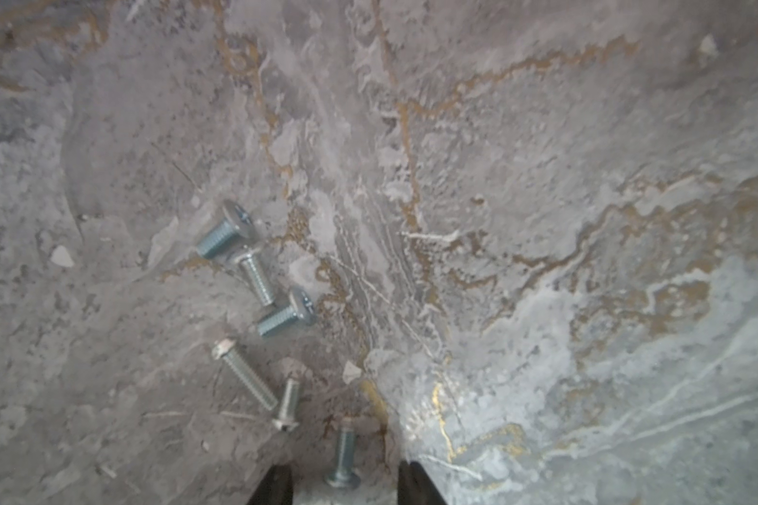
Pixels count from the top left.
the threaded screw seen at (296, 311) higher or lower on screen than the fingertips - higher
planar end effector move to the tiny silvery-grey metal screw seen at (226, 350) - 31 millimeters to the left, then 38 millimeters up
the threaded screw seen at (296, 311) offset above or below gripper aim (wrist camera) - 46 millimeters up
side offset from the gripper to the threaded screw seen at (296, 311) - 13 millimeters to the left
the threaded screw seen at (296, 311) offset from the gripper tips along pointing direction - 10 millimeters
